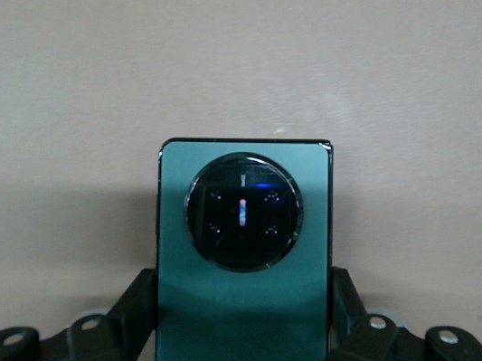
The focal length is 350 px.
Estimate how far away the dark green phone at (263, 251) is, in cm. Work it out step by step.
Physical span ~ 6.7 cm
Edge pixels: (158, 250), (330, 252)
Span in pixels = sqrt((330 - 158)**2 + (252 - 250)**2) = 172 px
Distance = focal length * physical span / span in pixels = 350 * 6.7 / 172 = 13.6 cm
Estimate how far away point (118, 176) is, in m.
0.151
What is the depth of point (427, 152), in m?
0.155
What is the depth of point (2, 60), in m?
0.152
